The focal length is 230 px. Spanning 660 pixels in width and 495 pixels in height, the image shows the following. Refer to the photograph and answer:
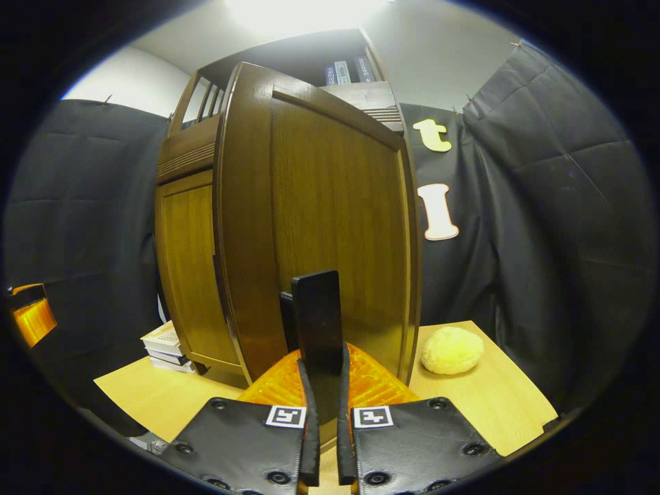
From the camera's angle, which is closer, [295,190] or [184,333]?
[295,190]

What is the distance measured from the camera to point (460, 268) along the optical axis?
1.008 m

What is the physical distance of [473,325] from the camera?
2.380 ft

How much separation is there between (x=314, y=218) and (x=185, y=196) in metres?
0.355

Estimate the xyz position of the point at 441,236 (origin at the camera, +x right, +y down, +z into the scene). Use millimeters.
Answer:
(558, -63, 1016)

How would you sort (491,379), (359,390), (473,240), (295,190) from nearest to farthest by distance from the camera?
(359,390) < (295,190) < (491,379) < (473,240)

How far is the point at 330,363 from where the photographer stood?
120 millimetres

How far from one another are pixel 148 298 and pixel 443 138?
6.199 ft

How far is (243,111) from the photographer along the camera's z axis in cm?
12.1

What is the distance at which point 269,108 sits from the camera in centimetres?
14.0

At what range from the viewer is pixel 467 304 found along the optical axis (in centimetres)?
101.2

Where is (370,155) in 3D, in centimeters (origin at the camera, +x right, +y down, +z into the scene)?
(5.0, -12.7, 24.6)

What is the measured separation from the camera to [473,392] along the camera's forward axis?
13.62 inches

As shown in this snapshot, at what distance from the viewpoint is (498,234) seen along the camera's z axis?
79.3 cm

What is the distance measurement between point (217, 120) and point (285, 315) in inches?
18.70

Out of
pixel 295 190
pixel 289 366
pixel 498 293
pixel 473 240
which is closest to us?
pixel 289 366

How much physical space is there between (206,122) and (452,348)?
863 millimetres

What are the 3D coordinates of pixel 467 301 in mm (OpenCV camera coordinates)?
(750, 329, 1011)

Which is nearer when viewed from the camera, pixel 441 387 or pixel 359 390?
pixel 359 390

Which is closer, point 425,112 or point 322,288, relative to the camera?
point 322,288

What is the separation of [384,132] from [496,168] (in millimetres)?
908

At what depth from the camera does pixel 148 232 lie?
2.761ft
